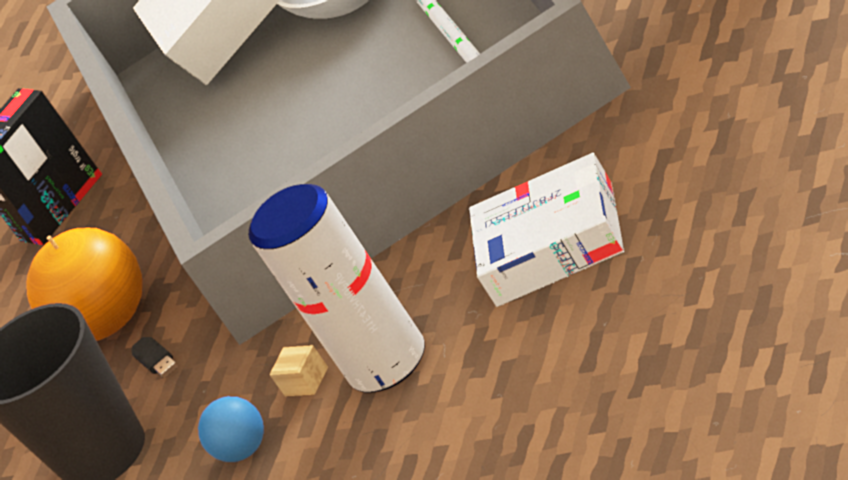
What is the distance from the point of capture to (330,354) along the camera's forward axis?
1.890 metres

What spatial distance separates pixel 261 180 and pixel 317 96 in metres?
0.082

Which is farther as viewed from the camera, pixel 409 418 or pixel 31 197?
pixel 31 197

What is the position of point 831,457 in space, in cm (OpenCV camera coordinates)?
(21.8, 11.6, 167.3)

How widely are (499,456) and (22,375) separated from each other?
347mm

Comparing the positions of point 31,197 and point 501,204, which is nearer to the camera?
point 501,204

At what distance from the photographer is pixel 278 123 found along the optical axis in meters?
2.170

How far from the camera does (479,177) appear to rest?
78.86 inches

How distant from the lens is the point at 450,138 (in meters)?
1.982

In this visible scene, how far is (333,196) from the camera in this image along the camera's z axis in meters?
1.975

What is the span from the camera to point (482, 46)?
211.8 centimetres

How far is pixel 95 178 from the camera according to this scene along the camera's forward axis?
223.2cm

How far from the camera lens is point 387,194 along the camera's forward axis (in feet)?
6.520

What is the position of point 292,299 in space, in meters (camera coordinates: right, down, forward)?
(-0.078, 0.035, 1.863)

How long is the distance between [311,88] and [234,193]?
0.337 ft

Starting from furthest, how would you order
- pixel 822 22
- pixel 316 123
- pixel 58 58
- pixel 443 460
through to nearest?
1. pixel 58 58
2. pixel 316 123
3. pixel 822 22
4. pixel 443 460

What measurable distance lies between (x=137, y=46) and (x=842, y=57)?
613 millimetres
